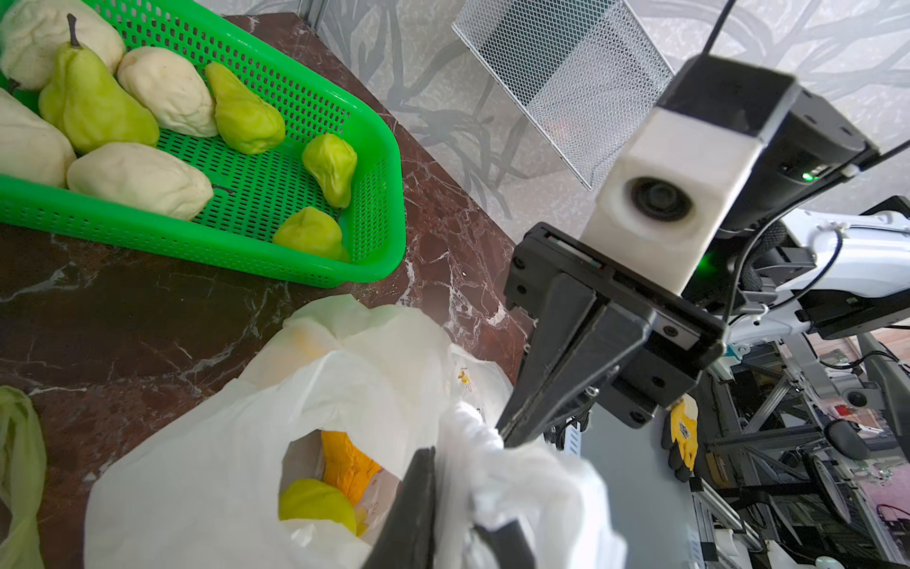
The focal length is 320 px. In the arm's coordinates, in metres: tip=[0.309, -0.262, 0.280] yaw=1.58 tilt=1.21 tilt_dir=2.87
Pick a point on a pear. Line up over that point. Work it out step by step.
Pear: at (315, 502)
Spot straight below the gripper: (453, 463)
Error right in the picture ≈ 0.019 m (measured in the arm's xy plane; from this camera angle, the point appears left of the landing spot)
Error up in the picture ≈ 0.006 m (measured in the arm's xy plane; from this camera angle, the point appears below the landing spot)
Picture right, in the arm's axes = (cos(yaw), sin(yaw)) = (cos(1.58), sin(1.58)) = (-0.009, 1.000)
Picture up, in the arm's axes = (-sin(yaw), cos(yaw)) = (-1.000, -0.009)
Move = error right × picture right + error up × picture up = 0.019 × (-0.009, 1.000) + 0.006 × (-1.000, -0.009) = (-0.006, 0.019) m
Target = tip + move = (0.309, -0.262) + (-0.006, 0.019) = (0.303, -0.243) m
Distance to move = √((-0.006)² + 0.019²) = 0.01992 m
Already lined up (within 0.02 m)? 0.01992 < 0.02, so yes
